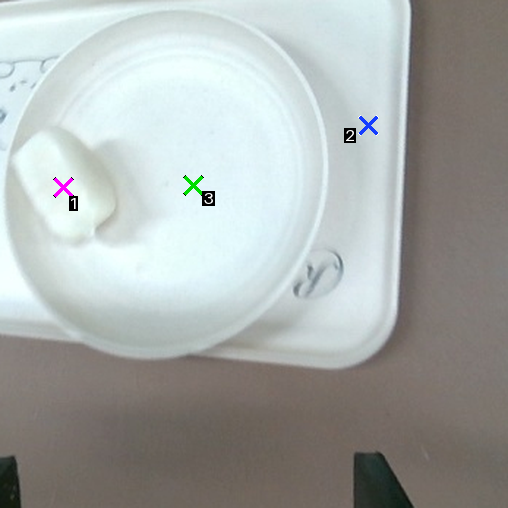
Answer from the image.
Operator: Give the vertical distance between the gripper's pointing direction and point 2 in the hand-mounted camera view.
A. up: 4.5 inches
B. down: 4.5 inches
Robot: A.
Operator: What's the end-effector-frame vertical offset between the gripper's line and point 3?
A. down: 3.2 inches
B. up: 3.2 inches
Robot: B.
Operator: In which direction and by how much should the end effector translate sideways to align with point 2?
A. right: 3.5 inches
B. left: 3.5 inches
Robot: A.
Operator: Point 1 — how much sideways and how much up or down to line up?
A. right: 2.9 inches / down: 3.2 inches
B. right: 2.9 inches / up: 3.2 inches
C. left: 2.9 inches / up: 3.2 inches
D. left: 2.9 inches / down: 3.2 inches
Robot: C.
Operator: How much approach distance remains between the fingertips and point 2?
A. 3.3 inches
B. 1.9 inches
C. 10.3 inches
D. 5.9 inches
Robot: D.
